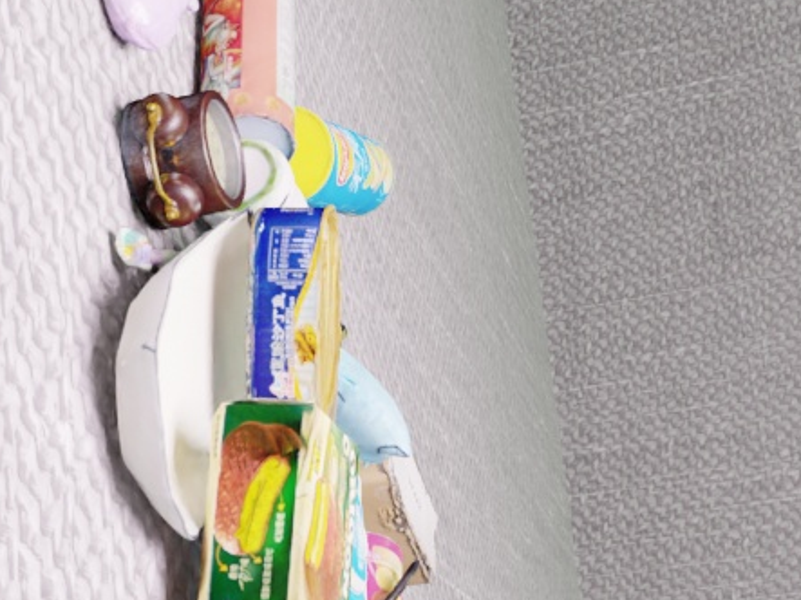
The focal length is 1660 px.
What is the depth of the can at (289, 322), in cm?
104.9
